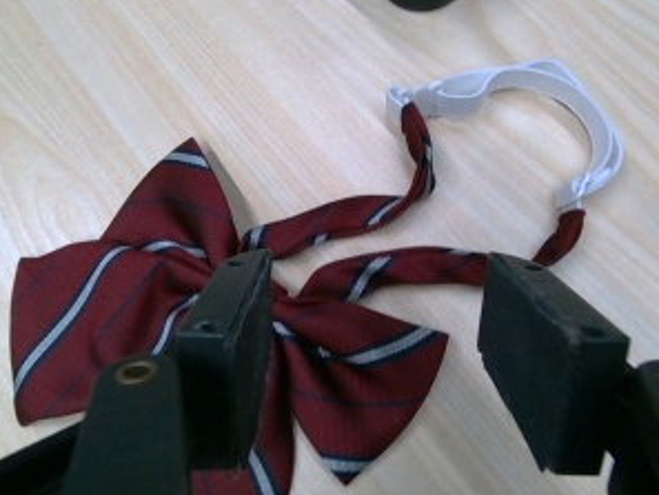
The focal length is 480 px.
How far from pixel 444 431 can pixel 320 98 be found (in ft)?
0.435

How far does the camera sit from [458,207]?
17.9 cm

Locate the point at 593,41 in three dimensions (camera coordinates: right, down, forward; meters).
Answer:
(0.106, -0.083, 0.192)

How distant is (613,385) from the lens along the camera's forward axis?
70mm

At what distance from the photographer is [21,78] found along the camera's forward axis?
207 millimetres

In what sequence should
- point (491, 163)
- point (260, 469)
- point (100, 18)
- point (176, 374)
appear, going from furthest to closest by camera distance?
point (100, 18), point (491, 163), point (260, 469), point (176, 374)

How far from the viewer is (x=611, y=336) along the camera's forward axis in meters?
0.069

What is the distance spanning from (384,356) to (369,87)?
10.7 centimetres

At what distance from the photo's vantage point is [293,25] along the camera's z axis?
0.204 m

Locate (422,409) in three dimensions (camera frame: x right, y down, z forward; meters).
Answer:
(0.031, 0.055, 0.162)

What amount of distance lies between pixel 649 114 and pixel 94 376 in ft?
0.732

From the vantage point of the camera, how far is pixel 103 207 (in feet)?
0.618

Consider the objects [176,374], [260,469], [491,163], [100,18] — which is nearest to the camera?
[176,374]

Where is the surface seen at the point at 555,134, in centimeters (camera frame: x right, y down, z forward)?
(8.6, -4.3, 18.3)

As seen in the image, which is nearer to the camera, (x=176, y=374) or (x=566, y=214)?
(x=176, y=374)

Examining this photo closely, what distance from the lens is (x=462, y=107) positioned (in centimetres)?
18.5

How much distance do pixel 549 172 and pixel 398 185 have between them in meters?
0.056

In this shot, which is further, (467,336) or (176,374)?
(467,336)

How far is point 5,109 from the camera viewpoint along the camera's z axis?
0.668 feet

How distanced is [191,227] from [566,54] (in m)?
0.161

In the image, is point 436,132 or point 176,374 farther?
point 436,132

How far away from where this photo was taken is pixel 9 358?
0.167m
